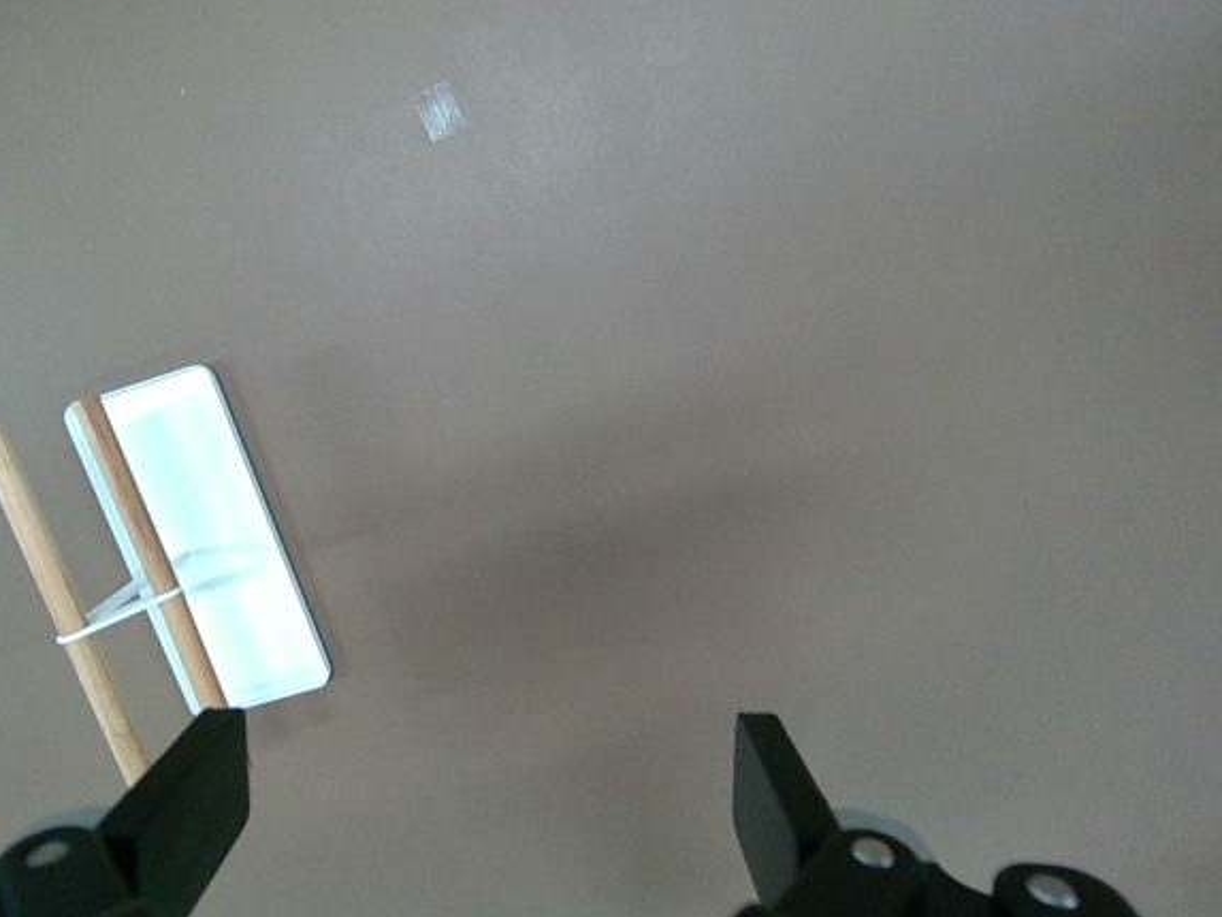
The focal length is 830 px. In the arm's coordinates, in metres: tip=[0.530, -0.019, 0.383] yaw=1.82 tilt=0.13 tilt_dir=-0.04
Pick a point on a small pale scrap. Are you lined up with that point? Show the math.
Small pale scrap: pixel (438, 107)
Spot straight below the gripper: (552, 385)
Offset right in the picture ≈ -0.068 m
Offset up in the picture ≈ 0.173 m
Picture right, in the arm's axes = (cos(yaw), sin(yaw)) = (cos(1.82), sin(1.82)) = (-0.247, 0.969)
Picture up, in the arm's axes = (-sin(yaw), cos(yaw)) = (-0.969, -0.247)
Move = offset right × picture right + offset up × picture up = -0.068 × (-0.247, 0.969) + 0.173 × (-0.969, -0.247) = (-0.151, -0.109) m
Target = tip + move = (0.530, -0.019) + (-0.151, -0.109) = (0.379, -0.128) m
Length of the move = √((-0.151)² + (-0.109)²) = 0.186 m
Lined up (within 0.02 m)? 0.186 ≥ 0.02, so no
